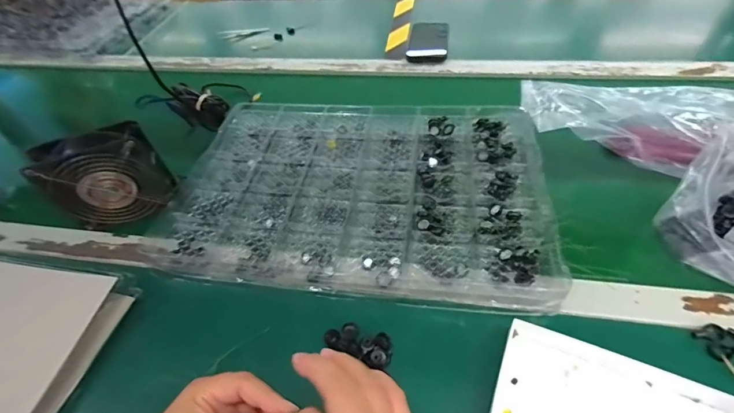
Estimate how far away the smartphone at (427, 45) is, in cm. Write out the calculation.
Edge pixels: (408, 43), (448, 43)
Physical size across the view ≈ 7.7 cm
Size in pixels = 448 - 408 = 40 px
Focal length ≈ 390 px
Depth = focal length · physical size / size in pixels = 390 · 7.7 / 40 = 75.1 cm
